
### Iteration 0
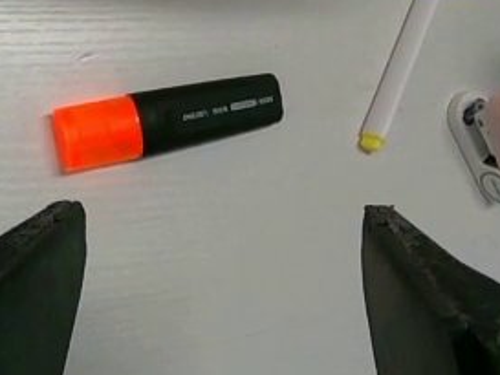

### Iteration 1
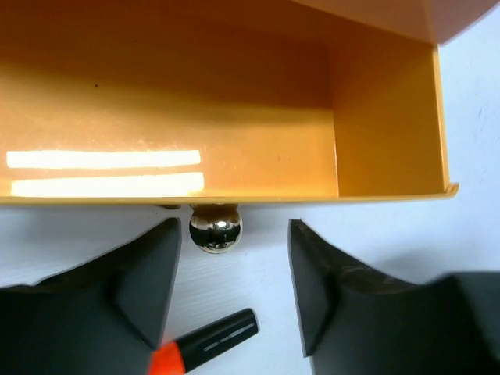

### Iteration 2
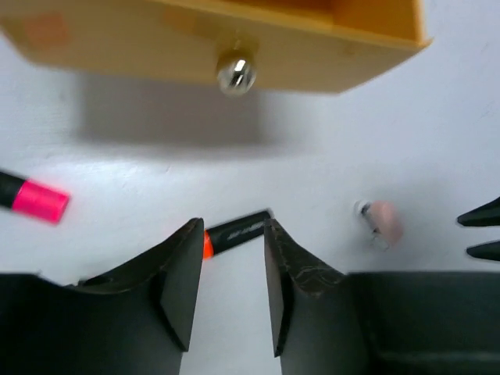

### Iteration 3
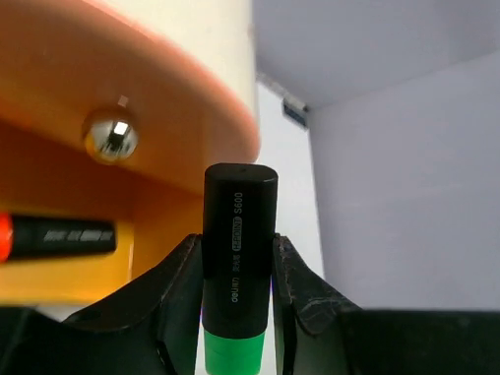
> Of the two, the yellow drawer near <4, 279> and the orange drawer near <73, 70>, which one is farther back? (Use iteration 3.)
yellow drawer
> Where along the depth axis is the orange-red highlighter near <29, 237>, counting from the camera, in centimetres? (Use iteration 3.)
21.7
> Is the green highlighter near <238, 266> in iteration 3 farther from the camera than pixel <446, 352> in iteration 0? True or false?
True
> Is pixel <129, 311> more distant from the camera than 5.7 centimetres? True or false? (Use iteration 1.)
True
